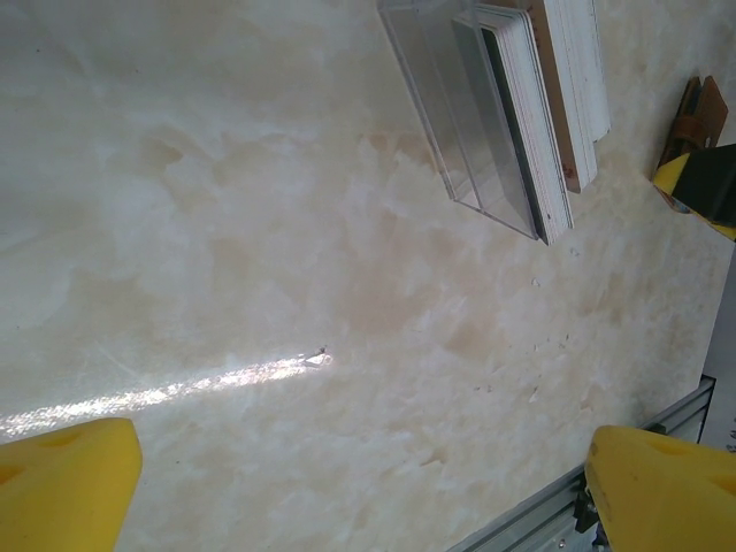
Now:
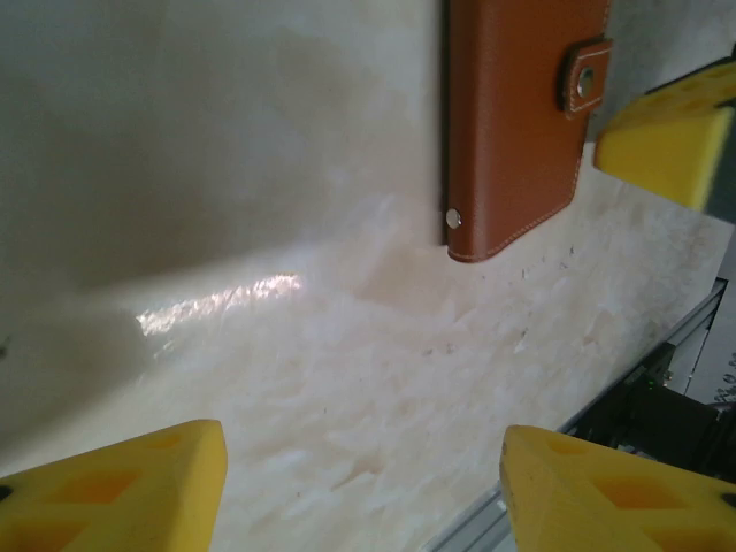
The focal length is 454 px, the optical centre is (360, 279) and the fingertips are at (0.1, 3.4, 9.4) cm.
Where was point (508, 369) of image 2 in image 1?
[525, 413]
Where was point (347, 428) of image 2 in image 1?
[432, 426]
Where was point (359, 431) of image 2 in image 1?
[438, 430]
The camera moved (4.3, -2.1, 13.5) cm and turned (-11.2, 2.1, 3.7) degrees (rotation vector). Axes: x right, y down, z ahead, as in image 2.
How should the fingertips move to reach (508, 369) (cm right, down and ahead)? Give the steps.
Same point in image 1: (525, 413)
Lens distortion: small
Corrected for the turn = (525, 413) rotated by (11.2, -2.1, -3.7) degrees = (506, 310)
Shift in y = 310 − 369 = -59 px
Pixels from centre = 310 − 279 = 31 px
Depth = (focal length × move down − pixels from centre × move ahead) / shift = (454 × (-2.1) − 31 × 13.5) / (-59) = (-953.4 − 418.5) / (-59) = -1371.9 / (-59) = 23.3 cm
Right of the camera = (x − centre x) × depth / focal length = (508 − 360) × 23.3 / 454 = 7.6 cm
Down from the camera = (y − centre y) × depth / focal length = (369 − 279) × 23.3 / 454 = 4.6 cm
Offset = (right, down, depth) − fingertips = (7.6, 4.6, 23.3) − (0.1, 3.4, 9.4) = (7.5, 1.2, 13.9) cm
Between the fingers? no
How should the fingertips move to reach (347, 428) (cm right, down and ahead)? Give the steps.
Same point in image 1: (432, 426)
Lens distortion: small
Corrected for the turn = (432, 426) rotated by (11.2, -2.1, -3.7) degrees = (419, 328)
Shift in y = 328 − 428 = -100 px
Pixels from centre = 328 − 279 = 49 px
Depth = (focal length × move down − pixels from centre × move ahead) / shift = (454 × (-2.1) − 49 × 13.5) / (-100) = (-953.4 − 661.5) / (-100) = -1614.9 / (-100) = 16.1 cm
Right of the camera = (x − centre x) × depth / focal length = (347 − 360) × 16.1 / 454 = -0.5 cm
Down from the camera = (y − centre y) × depth / focal length = (428 − 279) × 16.1 / 454 = 5.3 cm
Offset = (right, down, depth) − fingertips = (-0.5, 5.3, 16.1) − (0.1, 3.4, 9.4) = (-0.6, 1.9, 6.7) cm
Between the fingers? no
